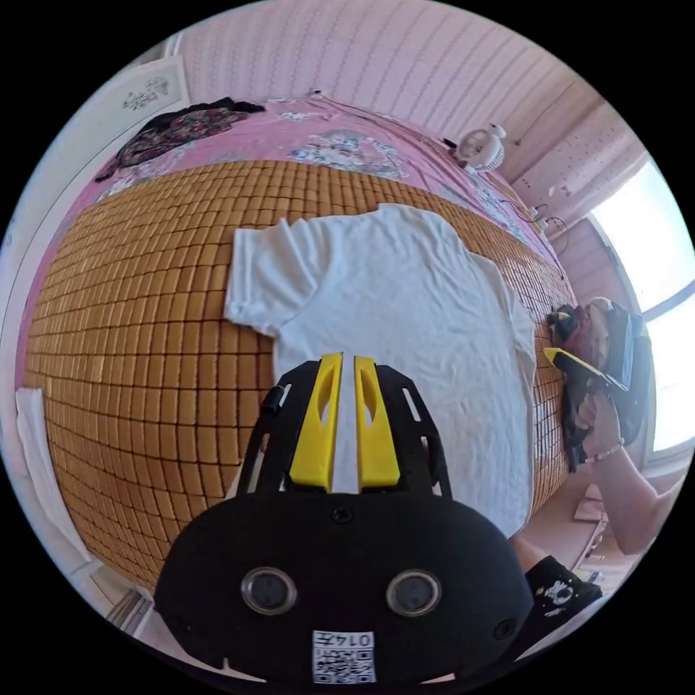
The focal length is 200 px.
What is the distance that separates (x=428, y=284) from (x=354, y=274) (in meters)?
0.151

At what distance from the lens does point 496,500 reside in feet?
0.931

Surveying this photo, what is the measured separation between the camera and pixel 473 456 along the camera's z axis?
0.954ft

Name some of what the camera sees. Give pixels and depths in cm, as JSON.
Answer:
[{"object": "white short sleeve shirt", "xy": [405, 319], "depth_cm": 31.8}]

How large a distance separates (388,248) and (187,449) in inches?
17.63

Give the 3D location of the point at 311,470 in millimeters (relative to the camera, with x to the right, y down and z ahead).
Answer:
(-13, 38, 62)

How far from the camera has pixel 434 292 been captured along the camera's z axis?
1.174 feet

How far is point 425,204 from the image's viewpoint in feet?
1.464

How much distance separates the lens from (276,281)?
0.871 feet

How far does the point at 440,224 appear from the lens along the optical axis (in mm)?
406

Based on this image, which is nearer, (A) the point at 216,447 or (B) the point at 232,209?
(A) the point at 216,447

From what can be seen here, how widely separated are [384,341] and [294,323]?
0.428 feet

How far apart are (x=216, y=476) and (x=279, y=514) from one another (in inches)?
8.84

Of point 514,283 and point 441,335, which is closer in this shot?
point 441,335

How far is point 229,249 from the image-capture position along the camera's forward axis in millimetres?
262

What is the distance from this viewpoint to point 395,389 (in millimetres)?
95

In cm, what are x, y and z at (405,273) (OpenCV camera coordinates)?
(10.1, -15.0, 34.7)

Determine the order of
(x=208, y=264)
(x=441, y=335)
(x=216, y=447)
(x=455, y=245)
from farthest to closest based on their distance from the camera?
(x=455, y=245)
(x=441, y=335)
(x=208, y=264)
(x=216, y=447)
